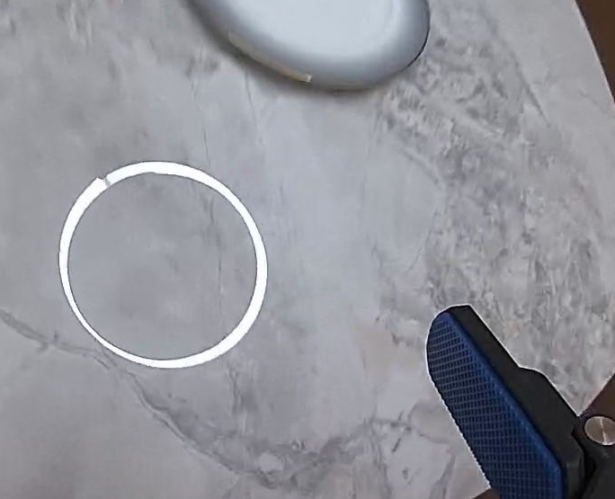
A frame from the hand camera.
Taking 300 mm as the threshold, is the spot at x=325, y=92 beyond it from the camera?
yes

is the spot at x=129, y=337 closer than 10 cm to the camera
no

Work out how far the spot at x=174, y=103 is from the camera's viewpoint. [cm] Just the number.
33.1

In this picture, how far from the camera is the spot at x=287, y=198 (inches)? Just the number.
13.6

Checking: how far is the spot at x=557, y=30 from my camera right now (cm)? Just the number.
51.3

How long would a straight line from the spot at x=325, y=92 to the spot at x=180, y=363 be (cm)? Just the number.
20.7

